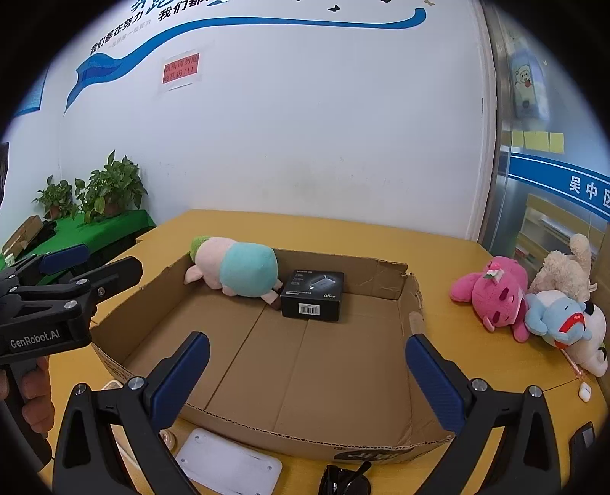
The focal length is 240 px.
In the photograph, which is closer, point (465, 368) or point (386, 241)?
point (465, 368)

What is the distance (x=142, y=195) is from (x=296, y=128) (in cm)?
93.4

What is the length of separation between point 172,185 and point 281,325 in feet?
3.322

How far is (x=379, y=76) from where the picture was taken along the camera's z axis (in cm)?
65.4

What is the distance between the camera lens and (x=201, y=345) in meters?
0.098

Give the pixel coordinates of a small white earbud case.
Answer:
(585, 390)

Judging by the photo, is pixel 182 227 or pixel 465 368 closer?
pixel 465 368

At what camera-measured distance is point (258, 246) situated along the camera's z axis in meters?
0.410

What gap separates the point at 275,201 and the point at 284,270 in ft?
1.866

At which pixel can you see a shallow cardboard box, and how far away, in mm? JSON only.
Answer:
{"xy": [382, 276], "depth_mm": 442}

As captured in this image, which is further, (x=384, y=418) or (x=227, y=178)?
(x=227, y=178)

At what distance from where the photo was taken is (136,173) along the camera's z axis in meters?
0.981

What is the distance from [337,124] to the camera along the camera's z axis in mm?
779

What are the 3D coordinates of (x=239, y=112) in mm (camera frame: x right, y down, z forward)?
(-276, -628, 804)

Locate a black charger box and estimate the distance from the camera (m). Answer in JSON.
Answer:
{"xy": [312, 295], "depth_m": 0.381}

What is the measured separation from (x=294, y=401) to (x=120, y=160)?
1.525m

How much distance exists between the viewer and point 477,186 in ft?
2.518

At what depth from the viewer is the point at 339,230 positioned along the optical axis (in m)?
0.833

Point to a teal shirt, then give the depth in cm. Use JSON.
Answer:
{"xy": [236, 269], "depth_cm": 38.7}

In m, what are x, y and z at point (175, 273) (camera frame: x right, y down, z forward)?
(-0.247, 0.021, 0.395)

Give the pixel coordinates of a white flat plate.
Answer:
(229, 463)

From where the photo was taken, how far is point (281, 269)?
0.475m
